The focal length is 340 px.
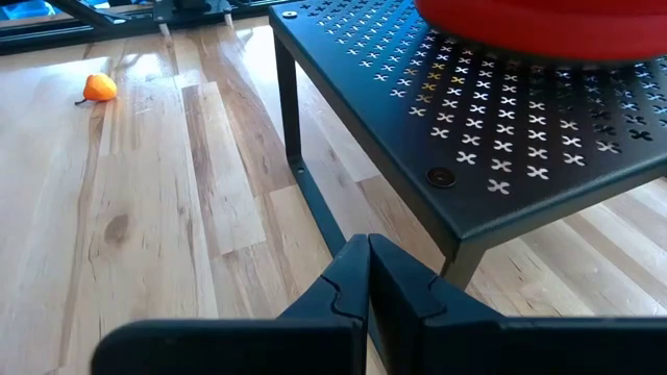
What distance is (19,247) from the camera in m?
0.256

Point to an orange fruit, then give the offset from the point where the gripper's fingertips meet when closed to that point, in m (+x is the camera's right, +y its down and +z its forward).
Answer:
(99, 88), offset (-0.290, -0.139, 0.285)

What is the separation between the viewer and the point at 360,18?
21.5cm

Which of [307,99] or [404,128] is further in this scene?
[307,99]

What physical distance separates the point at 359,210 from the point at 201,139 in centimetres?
18.9

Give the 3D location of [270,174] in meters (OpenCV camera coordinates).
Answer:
(-0.062, -0.015, 0.312)

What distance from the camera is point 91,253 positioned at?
252mm

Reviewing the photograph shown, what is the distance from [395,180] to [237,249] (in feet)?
0.563

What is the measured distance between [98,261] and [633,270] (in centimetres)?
37.9

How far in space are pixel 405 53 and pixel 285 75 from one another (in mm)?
113

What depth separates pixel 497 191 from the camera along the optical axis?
4.12 inches

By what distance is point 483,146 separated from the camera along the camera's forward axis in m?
0.120

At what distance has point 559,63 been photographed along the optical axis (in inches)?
5.96

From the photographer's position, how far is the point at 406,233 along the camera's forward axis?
259mm

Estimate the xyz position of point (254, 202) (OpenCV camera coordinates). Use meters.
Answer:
(-0.070, 0.010, 0.287)

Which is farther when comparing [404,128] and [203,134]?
[203,134]

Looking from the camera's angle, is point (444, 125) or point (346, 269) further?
point (444, 125)

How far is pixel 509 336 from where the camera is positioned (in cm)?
3.6
